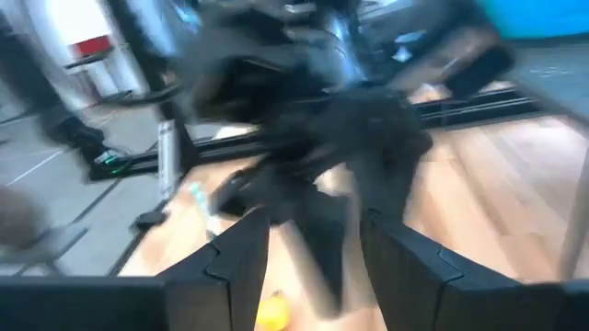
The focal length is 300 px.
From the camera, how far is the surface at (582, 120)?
The range from the camera to the surface at (582, 120) is 19.7 cm.
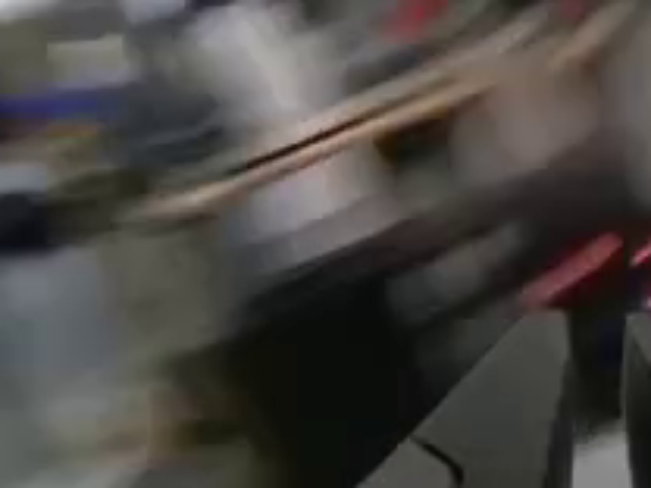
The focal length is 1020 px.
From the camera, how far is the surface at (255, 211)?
The range from the camera to the surface at (255, 211) is 276.4 cm.
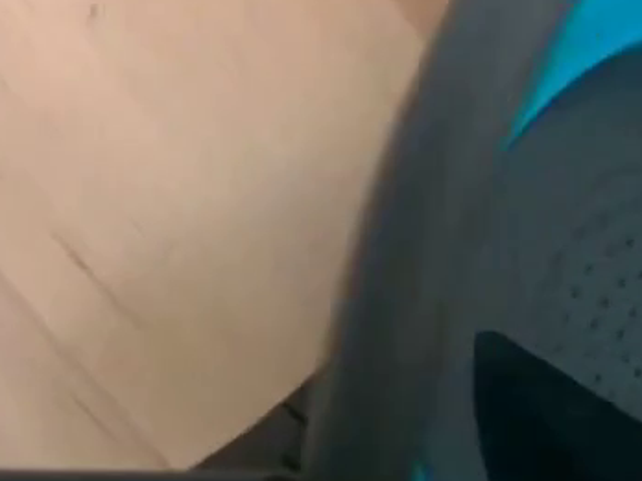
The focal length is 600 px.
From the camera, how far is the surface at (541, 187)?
The range from the camera to the surface at (541, 187) is 13.1 cm.
